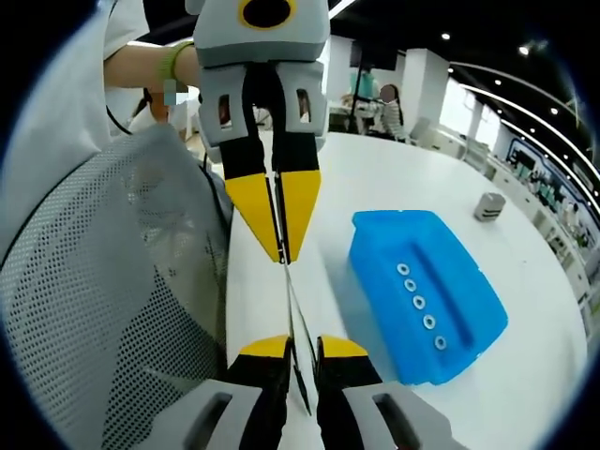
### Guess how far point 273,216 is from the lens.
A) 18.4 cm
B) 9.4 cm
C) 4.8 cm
B

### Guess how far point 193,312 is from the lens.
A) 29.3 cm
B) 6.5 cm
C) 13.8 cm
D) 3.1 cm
C

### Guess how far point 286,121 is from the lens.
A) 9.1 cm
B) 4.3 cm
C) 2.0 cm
A

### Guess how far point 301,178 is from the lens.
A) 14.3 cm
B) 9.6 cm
B

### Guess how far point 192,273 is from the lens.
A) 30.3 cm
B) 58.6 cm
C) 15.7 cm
C

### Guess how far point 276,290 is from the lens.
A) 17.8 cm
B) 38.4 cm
A

